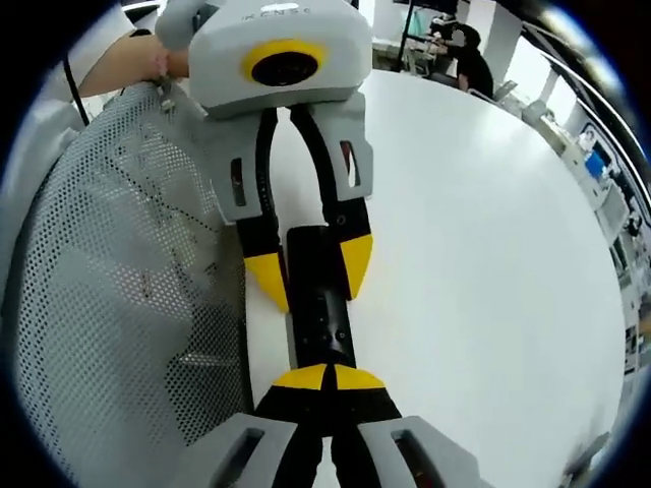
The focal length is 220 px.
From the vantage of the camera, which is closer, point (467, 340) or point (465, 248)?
point (467, 340)

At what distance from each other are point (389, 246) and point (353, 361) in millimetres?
97

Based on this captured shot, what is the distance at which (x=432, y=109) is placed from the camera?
0.315 metres

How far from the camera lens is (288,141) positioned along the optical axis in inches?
9.10

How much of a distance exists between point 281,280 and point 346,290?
45mm

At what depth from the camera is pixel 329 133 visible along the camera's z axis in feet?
0.324

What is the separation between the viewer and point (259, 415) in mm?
54

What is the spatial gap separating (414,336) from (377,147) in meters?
0.214

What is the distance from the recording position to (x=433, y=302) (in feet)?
0.507

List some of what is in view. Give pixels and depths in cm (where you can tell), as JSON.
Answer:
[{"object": "remote control", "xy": [319, 305], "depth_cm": 13.5}, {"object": "person", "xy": [470, 61]}]

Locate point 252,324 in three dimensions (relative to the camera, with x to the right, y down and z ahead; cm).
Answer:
(-5.3, 4.5, 14.2)

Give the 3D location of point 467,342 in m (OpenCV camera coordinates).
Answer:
(0.115, 0.066, 0.140)

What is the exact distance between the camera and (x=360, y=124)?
0.323 feet

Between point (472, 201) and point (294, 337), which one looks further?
point (472, 201)

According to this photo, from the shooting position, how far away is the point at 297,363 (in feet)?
0.412

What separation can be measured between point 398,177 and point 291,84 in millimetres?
171

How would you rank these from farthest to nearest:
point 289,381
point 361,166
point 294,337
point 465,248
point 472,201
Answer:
point 472,201 → point 465,248 → point 294,337 → point 361,166 → point 289,381

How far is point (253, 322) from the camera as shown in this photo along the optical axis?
143mm
